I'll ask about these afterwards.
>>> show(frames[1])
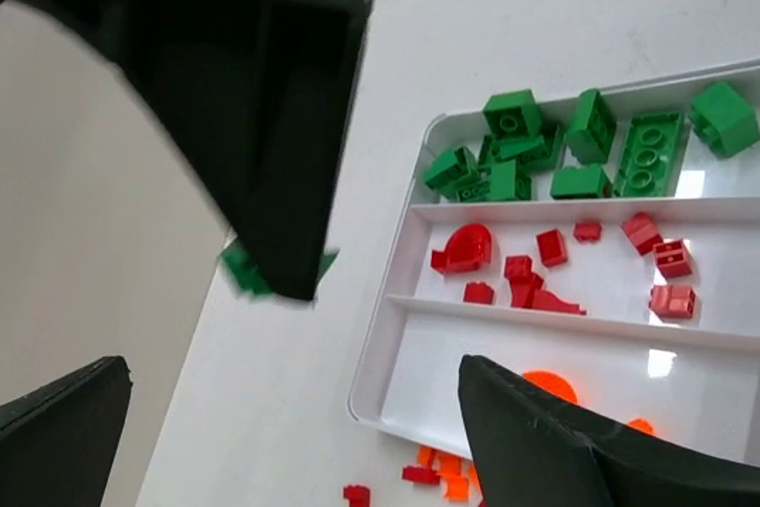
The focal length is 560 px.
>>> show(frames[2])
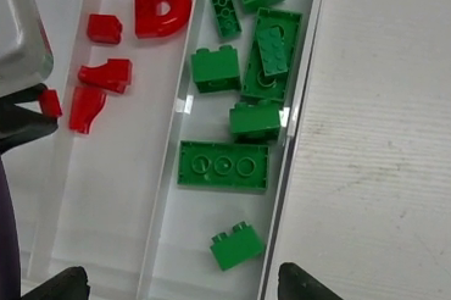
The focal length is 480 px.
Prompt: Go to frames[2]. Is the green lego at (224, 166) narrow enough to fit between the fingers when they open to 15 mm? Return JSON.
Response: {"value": false}

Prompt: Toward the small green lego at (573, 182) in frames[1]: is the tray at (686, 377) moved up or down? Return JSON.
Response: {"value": "up"}

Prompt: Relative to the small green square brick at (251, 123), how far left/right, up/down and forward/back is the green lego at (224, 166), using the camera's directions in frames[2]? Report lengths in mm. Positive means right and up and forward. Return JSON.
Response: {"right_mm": -15, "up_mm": -23, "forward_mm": 38}

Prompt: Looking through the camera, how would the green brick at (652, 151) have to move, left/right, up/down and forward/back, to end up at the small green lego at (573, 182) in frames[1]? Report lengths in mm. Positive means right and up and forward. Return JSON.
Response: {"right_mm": -49, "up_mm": -19, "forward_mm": 10}

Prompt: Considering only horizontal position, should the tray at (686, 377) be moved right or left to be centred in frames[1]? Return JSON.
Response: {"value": "left"}

